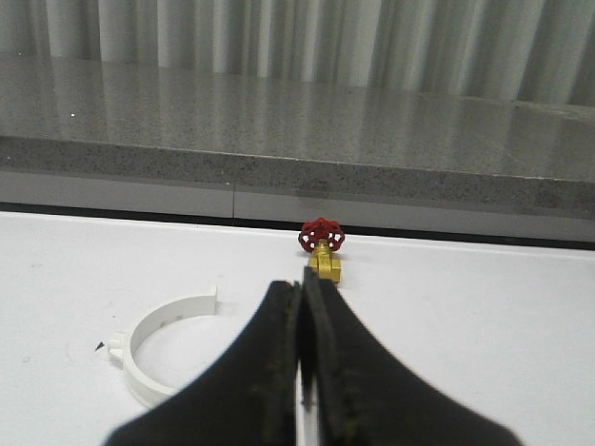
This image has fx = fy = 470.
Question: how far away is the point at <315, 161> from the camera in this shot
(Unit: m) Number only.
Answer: 0.553

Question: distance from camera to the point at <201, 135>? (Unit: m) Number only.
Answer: 0.603

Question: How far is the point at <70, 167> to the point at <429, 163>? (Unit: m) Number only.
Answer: 0.434

